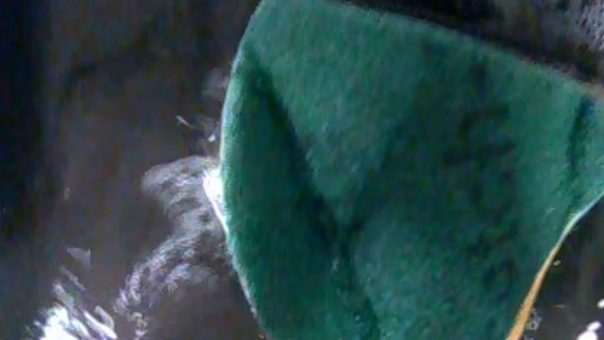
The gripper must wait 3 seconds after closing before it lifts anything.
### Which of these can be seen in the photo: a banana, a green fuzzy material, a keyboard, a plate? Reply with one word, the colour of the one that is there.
Green

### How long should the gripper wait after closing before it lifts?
It should wait 3 seconds.

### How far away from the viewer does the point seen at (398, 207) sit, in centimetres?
about 9.6 cm

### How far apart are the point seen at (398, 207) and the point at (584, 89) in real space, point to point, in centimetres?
about 3.9 cm

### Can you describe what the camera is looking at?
A large piece of green, fuzzy, cloth-like material with dark creases fills much of the view, with a thin tan or yellowish edge at the lower right. It is against a dark surface, with shiny whitish streaks and patches on the left and lower left. The image is blurry and grainy.

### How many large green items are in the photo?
There is one large green item.

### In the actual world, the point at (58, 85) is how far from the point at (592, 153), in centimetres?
about 10.8 cm

